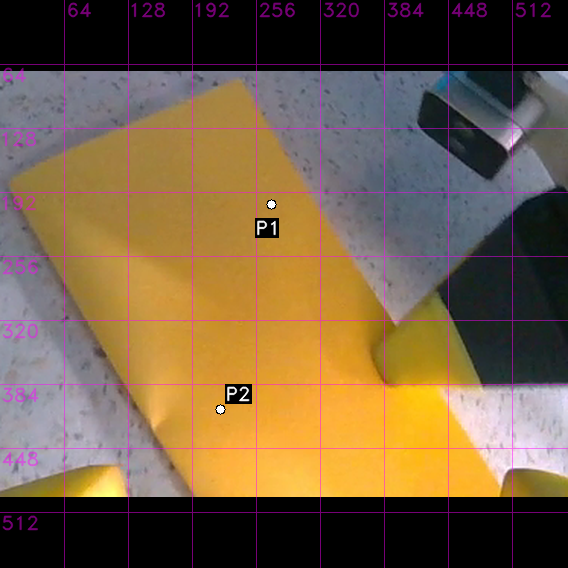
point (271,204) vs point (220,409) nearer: Point (220,409)
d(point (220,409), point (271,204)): 8.5 centimeters
